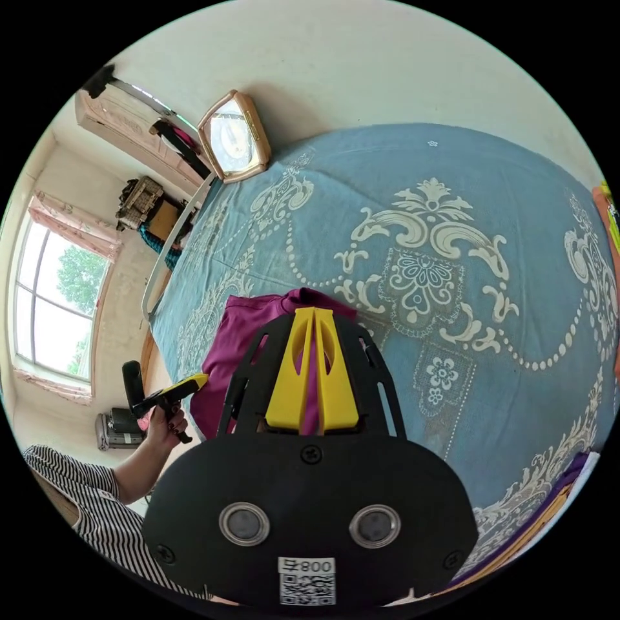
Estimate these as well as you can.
(1) Please report the distance between the lens and the spot at <308, 210>. (in cm) Return JSON.
Solution: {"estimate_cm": 45.7}
(2) Please report the distance between the lens and the spot at <403, 208>. (in cm) Return JSON.
Solution: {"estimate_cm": 31.6}
(3) Please report the distance between the lens and the spot at <346, 257>. (in cm) Return JSON.
Solution: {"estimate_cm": 36.0}
(4) Please report the distance between the lens and the spot at <166, 203>. (in cm) Return JSON.
Solution: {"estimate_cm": 181.6}
(5) Please report the distance between the lens and the spot at <360, 169>. (in cm) Return JSON.
Solution: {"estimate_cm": 40.0}
(6) Please report the distance between the lens and the spot at <399, 383>. (in cm) Return JSON.
Solution: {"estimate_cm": 24.8}
